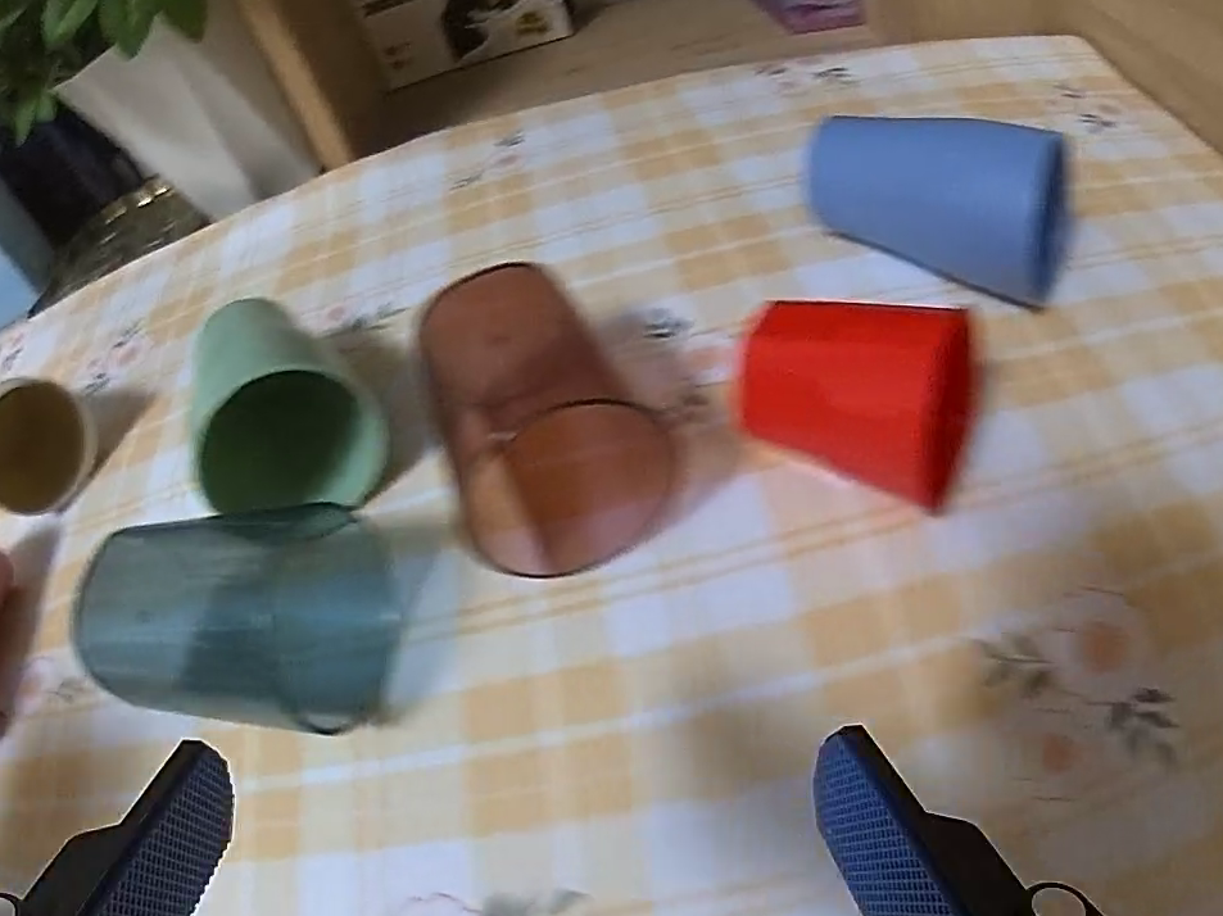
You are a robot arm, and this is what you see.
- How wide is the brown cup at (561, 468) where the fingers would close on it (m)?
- I'd put it at 0.055 meters.
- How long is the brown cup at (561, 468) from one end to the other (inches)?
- Probably 4.2 inches.
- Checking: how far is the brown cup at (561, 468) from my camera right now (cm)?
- Maybe 22.5 centimeters.
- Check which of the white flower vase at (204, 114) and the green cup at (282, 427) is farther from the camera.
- The white flower vase is further away.
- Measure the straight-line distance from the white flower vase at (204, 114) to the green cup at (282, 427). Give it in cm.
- Somewhere around 30.4 centimeters.
